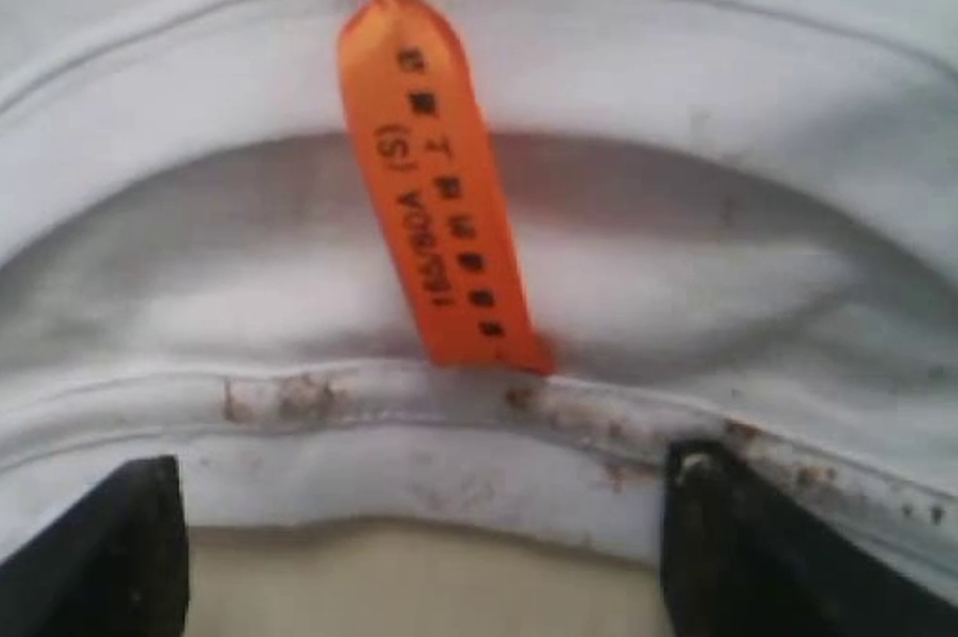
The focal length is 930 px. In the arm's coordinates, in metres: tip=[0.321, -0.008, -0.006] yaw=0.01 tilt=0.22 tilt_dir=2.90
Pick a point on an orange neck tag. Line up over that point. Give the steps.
Orange neck tag: at (442, 204)
Spot straight below the gripper: (438, 483)
Error right in the image ≈ 0.001 m
Error up in the image ≈ 0.042 m
Image right, in the arm's axes = (cos(yaw), sin(yaw)) = (cos(0.01), sin(0.01)) = (1.000, 0.010)
Image up, in the arm's axes = (-sin(yaw), cos(yaw)) = (-0.010, 1.000)
Move = error right * image right + error up * image up = 0.001 * (1.000, 0.010) + 0.042 * (-0.010, 1.000) = (0.001, 0.042) m
Target = tip + move = (0.321, -0.008) + (0.001, 0.042) = (0.322, 0.034) m
Distance to move = sqrt(0.001^2 + 0.042^2) = 0.042 m
Already lined up (within 0.02 m)? 0.042 >= 0.02, so no
